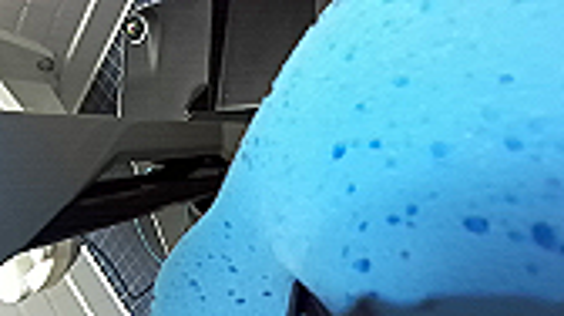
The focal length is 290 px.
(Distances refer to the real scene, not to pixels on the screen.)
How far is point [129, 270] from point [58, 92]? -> 683 millimetres
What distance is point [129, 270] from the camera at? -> 1085 millimetres
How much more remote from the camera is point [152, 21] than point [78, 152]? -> 397 millimetres
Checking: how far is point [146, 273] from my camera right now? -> 1054 millimetres
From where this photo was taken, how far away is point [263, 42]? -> 508 millimetres
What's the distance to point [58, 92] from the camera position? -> 1014 millimetres
